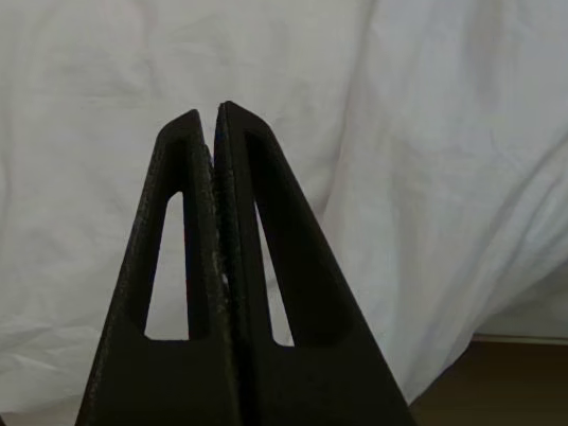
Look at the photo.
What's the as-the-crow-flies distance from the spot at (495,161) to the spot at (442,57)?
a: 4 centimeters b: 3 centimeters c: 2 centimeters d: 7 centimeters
d
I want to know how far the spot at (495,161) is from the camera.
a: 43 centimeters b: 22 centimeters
a
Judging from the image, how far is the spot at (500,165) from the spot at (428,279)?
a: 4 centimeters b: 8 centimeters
b
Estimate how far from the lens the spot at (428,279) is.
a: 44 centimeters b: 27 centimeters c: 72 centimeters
a
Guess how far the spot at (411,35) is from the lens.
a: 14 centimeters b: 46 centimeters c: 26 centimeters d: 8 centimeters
b
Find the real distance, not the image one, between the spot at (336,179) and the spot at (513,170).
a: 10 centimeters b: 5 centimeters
a
